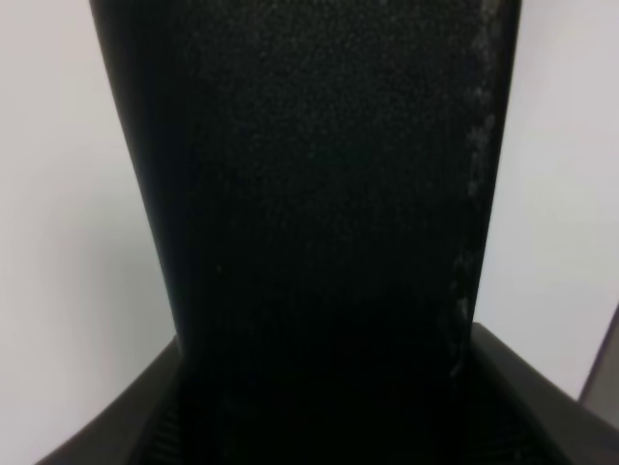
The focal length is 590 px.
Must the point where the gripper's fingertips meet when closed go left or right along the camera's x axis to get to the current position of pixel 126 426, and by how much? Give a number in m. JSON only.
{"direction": "left", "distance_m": 0.029}

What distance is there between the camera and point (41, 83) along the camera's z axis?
33.6cm

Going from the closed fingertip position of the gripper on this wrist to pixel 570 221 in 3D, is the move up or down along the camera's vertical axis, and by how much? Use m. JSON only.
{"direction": "up", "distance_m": 0.034}

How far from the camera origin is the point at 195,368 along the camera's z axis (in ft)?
0.318

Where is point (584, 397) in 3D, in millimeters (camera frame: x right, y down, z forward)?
(143, 86, 314)

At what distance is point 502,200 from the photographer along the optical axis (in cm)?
31.3

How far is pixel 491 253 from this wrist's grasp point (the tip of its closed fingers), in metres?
0.215

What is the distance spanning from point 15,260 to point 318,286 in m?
0.304

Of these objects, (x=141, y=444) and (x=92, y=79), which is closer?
(x=141, y=444)

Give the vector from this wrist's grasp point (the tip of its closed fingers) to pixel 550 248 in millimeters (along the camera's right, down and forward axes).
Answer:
(121, -20, 191)

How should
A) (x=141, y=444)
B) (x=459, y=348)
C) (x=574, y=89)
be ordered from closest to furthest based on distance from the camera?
1. (x=141, y=444)
2. (x=459, y=348)
3. (x=574, y=89)

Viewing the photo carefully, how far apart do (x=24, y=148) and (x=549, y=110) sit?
0.289 meters

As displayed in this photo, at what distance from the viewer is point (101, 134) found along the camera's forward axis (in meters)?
0.334

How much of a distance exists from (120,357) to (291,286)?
0.906 ft

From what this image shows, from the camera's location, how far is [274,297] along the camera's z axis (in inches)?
3.66

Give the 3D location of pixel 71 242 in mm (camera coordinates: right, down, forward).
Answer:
(-138, 5, 339)

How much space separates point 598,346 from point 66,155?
307 mm

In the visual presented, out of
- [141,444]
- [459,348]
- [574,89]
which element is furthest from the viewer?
[574,89]

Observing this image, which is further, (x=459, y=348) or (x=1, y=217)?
(x=1, y=217)

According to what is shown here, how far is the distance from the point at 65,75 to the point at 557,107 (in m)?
0.267

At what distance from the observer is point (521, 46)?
0.308m

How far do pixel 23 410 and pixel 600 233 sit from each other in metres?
0.336

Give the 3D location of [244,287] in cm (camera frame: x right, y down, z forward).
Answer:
(-1.1, 0.8, 9.2)

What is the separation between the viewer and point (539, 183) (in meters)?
0.310

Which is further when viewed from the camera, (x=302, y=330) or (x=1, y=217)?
(x=1, y=217)

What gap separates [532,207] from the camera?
0.311 metres

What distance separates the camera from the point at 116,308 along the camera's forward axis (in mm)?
338
